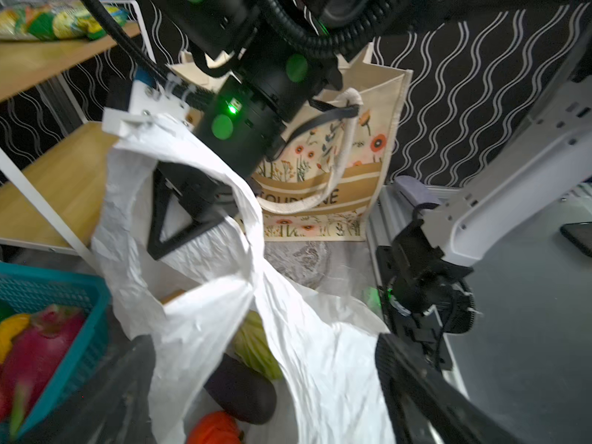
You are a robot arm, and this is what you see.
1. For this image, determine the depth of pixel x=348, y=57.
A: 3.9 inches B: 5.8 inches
B: 5.8 inches
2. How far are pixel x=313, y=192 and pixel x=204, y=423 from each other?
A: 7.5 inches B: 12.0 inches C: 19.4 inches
B: 12.0 inches
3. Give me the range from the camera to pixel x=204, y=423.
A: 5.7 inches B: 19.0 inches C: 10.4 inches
C: 10.4 inches
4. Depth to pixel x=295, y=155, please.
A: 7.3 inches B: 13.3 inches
B: 13.3 inches
